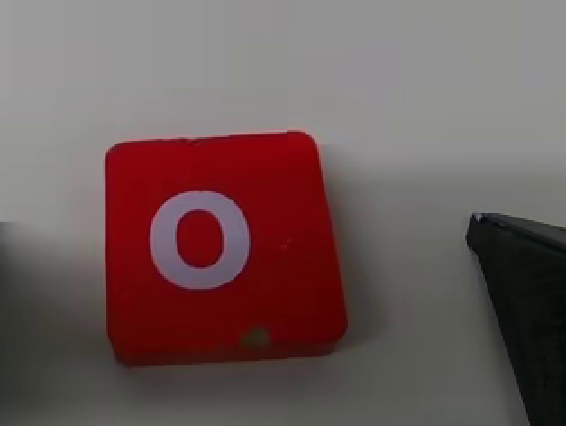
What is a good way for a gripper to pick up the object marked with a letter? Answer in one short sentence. Grip it gently by two opposite sides and lift it straight up.
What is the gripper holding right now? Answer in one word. Nothing
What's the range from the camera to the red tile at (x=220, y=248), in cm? 9.2
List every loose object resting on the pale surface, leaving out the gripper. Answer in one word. Tile
